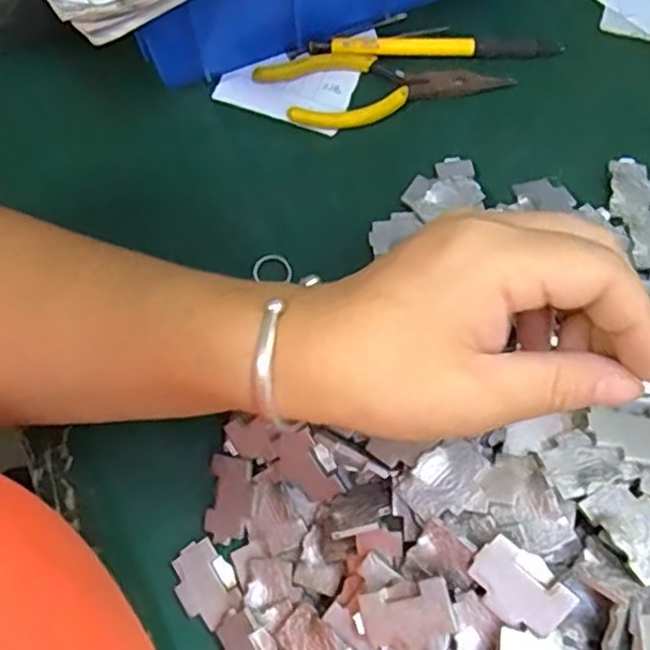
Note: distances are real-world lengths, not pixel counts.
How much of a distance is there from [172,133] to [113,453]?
0.185 metres

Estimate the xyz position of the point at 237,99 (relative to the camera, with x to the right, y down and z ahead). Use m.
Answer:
(-0.050, -0.130, 0.386)

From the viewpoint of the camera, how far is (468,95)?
1.231 feet

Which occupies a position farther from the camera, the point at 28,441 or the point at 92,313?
the point at 28,441

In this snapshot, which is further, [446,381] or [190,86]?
[190,86]

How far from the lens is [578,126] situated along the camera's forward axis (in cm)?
37.2

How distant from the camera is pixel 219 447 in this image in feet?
1.029

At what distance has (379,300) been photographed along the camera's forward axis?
19.9 cm

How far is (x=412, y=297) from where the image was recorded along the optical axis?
194 millimetres

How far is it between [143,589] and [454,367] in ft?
0.639

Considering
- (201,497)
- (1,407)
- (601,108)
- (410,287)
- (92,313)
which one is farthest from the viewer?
(601,108)

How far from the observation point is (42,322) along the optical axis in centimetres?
23.2

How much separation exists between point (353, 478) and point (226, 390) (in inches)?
4.11

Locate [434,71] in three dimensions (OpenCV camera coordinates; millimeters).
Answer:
(61, -142, 374)

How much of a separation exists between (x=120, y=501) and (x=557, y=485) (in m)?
0.195

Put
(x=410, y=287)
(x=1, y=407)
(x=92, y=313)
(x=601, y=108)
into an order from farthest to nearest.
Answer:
(x=601, y=108) > (x=1, y=407) > (x=92, y=313) > (x=410, y=287)

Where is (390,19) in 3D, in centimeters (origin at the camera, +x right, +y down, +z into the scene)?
(3.8, -17.7, 38.8)

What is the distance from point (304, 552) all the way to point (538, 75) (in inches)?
11.31

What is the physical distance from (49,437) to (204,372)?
14.7cm

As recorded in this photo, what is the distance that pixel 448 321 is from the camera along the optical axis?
0.192 m

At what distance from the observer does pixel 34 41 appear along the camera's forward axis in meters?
0.383

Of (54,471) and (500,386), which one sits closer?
(500,386)

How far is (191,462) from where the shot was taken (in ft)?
1.031
